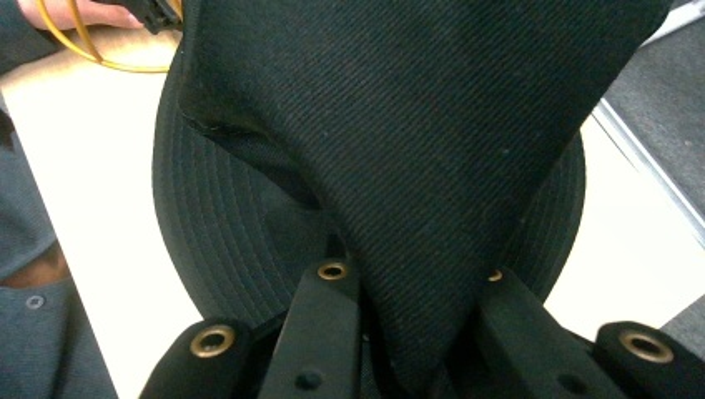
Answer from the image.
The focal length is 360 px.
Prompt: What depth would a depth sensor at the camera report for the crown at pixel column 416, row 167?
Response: Roughly 64 mm.

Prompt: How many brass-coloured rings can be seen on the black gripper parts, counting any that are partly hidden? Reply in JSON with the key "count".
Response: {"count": 4}

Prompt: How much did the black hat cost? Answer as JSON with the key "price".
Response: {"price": "can't tell from the photo"}

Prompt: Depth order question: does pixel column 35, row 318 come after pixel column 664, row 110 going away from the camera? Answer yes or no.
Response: No.

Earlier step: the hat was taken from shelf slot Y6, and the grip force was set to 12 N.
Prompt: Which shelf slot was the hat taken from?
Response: Shelf slot Y6

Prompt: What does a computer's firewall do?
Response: It monitors network traffic and blocks connections that its rules don't allow.

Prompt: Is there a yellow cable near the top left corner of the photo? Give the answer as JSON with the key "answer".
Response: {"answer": "yes"}

